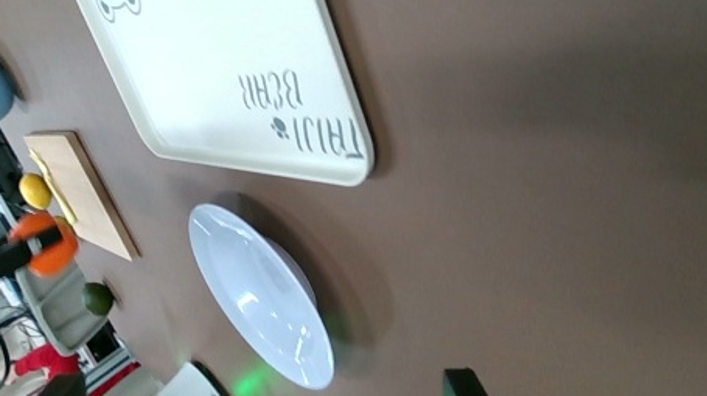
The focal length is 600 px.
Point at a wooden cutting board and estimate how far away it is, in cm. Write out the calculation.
Pixel: (59, 156)
Edges: (47, 132), (112, 252)
Span in the image = sqrt((112 - 47)^2 + (252 - 132)^2) = 136 px
Real span ≈ 24.5 cm
Distance = focal length * real span / span in the image = 600 * 24.5 / 136 = 108.1 cm
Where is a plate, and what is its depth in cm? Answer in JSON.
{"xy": [260, 288], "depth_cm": 65.2}
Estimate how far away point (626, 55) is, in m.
0.250
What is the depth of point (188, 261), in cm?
83.6
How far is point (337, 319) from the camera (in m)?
0.572
